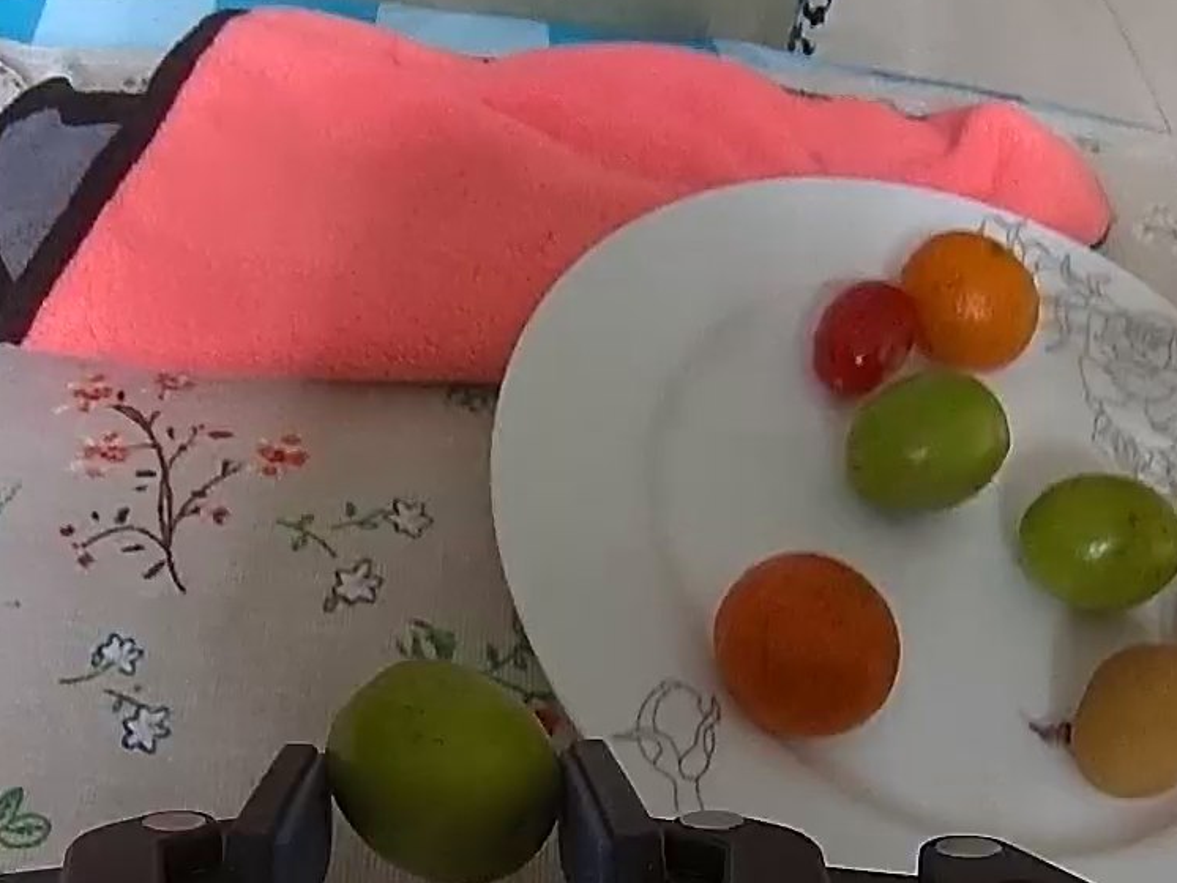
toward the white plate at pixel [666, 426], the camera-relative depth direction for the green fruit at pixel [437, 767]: farther
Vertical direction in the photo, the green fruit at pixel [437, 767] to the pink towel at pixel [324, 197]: up.
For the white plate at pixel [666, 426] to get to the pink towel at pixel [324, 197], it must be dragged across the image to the left.
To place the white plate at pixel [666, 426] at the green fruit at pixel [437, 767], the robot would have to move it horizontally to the left in the image.
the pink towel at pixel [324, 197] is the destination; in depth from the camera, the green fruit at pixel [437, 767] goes farther
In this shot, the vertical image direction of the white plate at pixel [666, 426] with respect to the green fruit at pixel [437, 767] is up.
